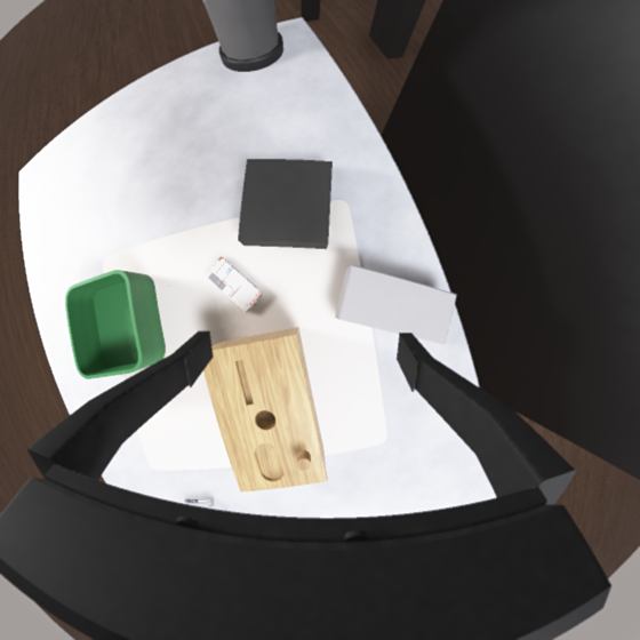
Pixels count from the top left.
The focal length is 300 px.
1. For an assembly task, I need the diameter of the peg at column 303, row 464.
About 1.2 cm
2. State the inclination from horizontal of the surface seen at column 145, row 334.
About 90 degrees
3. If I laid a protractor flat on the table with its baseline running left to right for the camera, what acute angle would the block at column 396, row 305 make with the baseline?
About 13 degrees
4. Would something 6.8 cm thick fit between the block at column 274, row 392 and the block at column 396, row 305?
Nope
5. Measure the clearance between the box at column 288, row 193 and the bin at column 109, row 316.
About 11.6 cm
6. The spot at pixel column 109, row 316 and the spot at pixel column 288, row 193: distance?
About 26.0 cm
